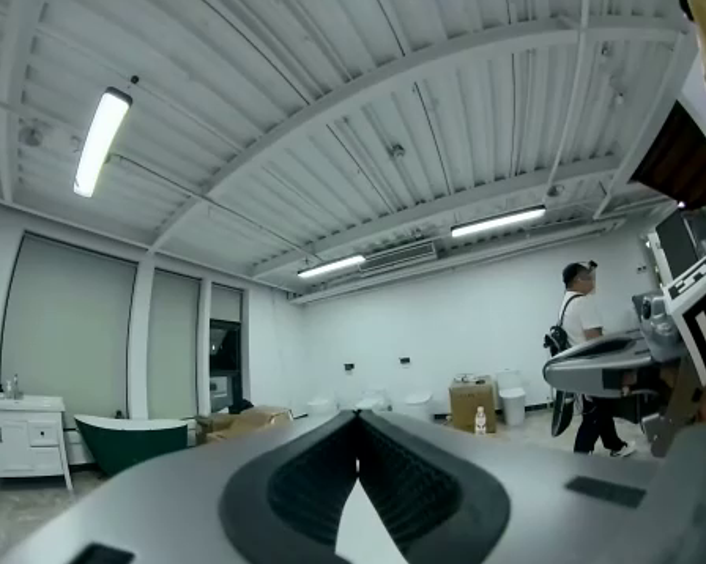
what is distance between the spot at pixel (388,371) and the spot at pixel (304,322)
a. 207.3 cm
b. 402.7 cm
a.
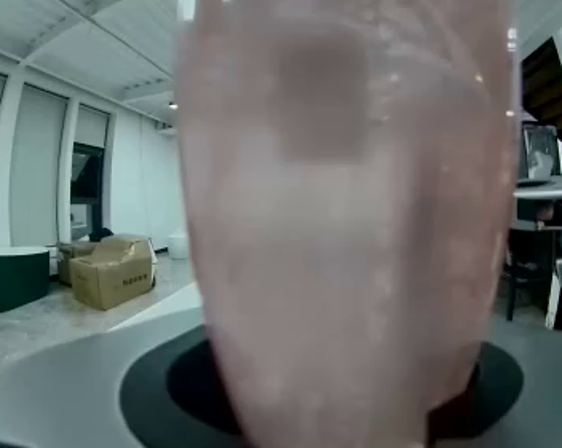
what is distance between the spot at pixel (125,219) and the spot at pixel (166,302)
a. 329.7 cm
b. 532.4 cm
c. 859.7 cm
a.
